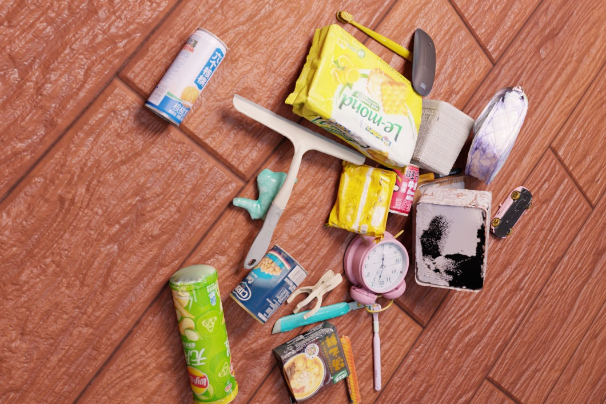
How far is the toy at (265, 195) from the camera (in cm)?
84.5
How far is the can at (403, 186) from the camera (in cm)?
95.4
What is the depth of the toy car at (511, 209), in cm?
114.3
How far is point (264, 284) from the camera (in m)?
0.817
